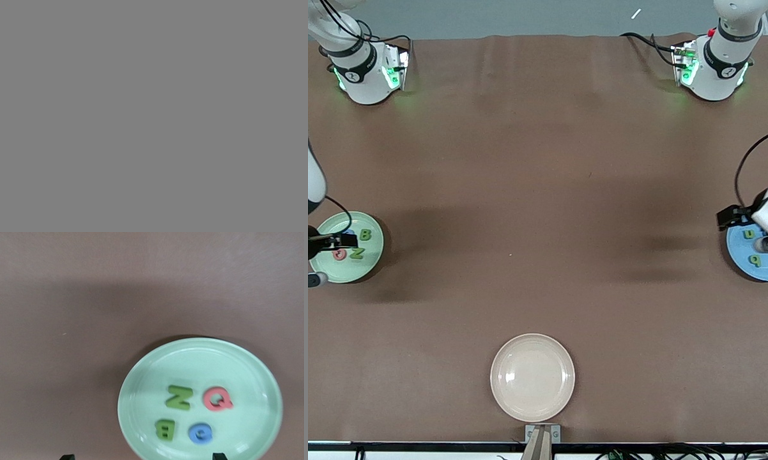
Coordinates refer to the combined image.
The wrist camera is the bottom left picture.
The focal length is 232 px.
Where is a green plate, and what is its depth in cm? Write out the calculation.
Pixel: (200, 407)
Edges: (120, 427), (278, 389)
Size in pixels = sqrt((278 - 120)^2 + (427 - 389)^2) = 163 px
Actual size: about 19.7 cm
Depth = focal length * actual size / size in pixels = 232 * 19.7 / 163 = 28.0 cm
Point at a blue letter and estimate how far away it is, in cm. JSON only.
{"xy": [200, 434], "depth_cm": 31.3}
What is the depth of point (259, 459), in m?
0.33
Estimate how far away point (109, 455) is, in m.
0.35
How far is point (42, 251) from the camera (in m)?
0.26
